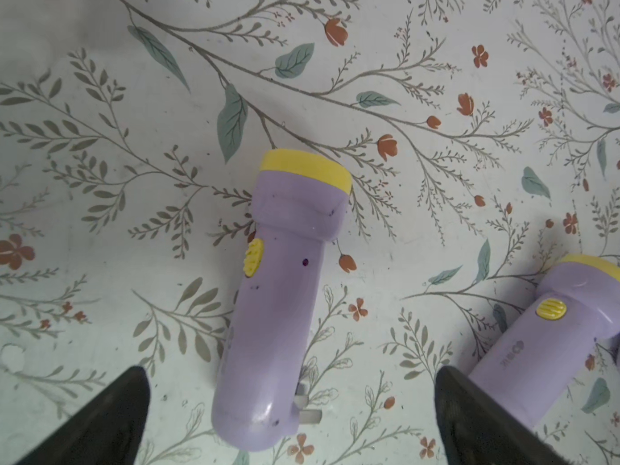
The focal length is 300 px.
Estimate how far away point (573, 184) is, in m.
0.234
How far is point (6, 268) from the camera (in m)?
0.130
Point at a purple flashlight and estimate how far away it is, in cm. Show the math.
Position in the image: (300, 198)
Opposite edges: (238, 293), (313, 309)
Size in the image = sqrt((313 - 238)**2 + (309 - 293)**2) = 77 px
True size ~ 3.4 cm
Depth = focal length * true size / size in the image = 300 * 3.4 / 77 = 13.2 cm
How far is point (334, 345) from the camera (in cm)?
16.8
